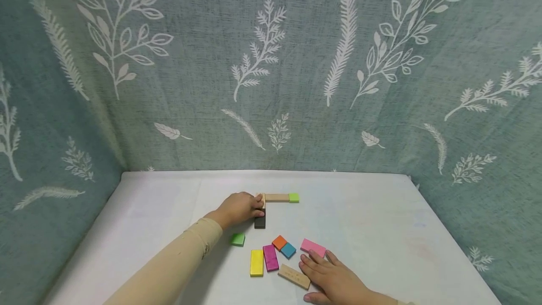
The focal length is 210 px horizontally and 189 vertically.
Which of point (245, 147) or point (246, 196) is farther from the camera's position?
point (245, 147)

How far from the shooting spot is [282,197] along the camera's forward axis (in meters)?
0.640

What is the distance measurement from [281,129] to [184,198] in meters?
0.379

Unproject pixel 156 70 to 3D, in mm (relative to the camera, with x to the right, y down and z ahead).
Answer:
(-297, -222, 501)

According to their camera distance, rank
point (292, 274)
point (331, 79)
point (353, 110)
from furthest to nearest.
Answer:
point (353, 110), point (331, 79), point (292, 274)

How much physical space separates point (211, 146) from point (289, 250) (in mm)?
404

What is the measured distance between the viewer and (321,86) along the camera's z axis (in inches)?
22.02

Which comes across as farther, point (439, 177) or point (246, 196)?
point (439, 177)

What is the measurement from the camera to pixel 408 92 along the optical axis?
1.935 ft

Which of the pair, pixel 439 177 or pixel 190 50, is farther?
pixel 439 177

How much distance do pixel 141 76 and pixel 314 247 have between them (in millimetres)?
642

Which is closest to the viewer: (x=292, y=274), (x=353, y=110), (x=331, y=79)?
(x=292, y=274)

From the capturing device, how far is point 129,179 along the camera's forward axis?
658 mm

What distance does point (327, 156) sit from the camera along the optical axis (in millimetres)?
710

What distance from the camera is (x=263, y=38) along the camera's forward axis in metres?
0.474

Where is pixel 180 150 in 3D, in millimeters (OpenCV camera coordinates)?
(-308, -8, 649)

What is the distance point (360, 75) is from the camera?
54.2 centimetres

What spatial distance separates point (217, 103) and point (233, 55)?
0.145m

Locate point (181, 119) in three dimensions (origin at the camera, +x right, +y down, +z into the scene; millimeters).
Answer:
(-276, -104, 589)

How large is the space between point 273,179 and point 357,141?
0.314m

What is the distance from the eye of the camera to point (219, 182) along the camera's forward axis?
2.206ft

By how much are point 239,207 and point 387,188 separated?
1.705ft

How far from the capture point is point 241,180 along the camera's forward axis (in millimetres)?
683
